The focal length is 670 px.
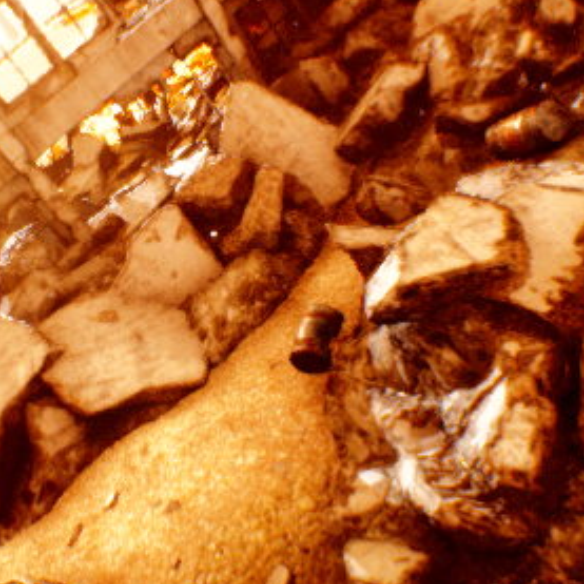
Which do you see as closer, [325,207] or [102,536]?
[102,536]

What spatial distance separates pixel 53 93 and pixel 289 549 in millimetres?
9319

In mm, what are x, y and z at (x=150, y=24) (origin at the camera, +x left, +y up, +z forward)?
(2842, 5358, 12946)

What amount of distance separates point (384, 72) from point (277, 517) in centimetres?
777

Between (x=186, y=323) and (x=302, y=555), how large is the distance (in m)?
4.67

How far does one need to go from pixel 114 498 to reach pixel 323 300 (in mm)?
4242

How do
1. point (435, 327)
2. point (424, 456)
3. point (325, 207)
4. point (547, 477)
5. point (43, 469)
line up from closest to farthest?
point (547, 477) → point (424, 456) → point (435, 327) → point (43, 469) → point (325, 207)

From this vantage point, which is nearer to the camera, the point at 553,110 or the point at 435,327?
the point at 435,327

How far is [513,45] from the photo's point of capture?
11.1m

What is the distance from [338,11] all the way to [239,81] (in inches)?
95.8

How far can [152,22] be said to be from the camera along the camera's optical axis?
13.0 meters

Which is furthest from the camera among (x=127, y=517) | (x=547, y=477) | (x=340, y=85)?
(x=340, y=85)

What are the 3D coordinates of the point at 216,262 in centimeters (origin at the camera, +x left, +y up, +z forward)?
(139, 53, 1175)

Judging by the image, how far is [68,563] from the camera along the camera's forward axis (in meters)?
8.86

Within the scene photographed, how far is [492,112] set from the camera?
10.4 metres

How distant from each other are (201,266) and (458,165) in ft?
14.4

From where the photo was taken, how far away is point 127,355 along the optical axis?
1080 centimetres

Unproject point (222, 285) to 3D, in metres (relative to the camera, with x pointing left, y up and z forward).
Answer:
(1.22, 0.12, 11.24)

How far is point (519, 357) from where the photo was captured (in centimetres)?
691

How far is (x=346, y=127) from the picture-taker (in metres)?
12.4

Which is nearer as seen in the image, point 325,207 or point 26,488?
point 26,488

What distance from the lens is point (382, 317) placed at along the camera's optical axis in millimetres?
7445

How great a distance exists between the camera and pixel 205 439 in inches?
366
